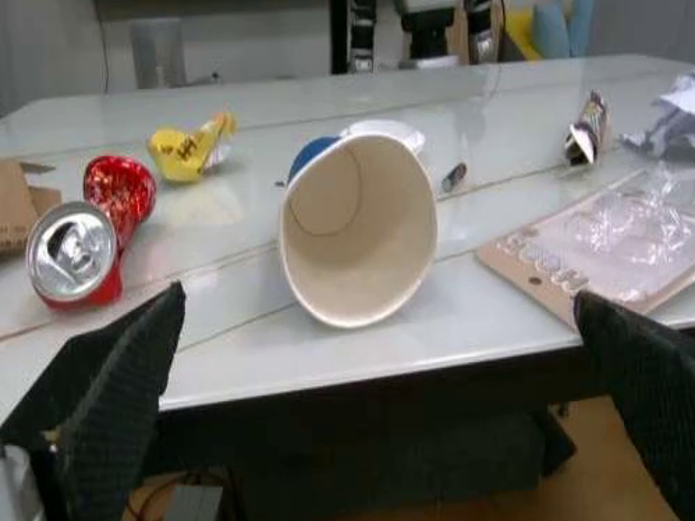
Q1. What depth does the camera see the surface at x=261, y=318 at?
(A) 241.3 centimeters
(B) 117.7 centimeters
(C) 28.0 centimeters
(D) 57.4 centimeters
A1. C

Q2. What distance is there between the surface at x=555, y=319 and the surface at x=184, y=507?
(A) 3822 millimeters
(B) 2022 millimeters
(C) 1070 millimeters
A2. C

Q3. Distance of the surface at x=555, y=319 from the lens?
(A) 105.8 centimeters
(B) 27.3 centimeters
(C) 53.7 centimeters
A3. B

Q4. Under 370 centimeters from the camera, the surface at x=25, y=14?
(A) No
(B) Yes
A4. B

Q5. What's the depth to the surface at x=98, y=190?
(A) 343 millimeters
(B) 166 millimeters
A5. A

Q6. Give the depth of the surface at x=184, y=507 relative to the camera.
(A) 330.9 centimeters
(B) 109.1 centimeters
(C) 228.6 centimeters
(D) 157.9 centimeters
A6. B

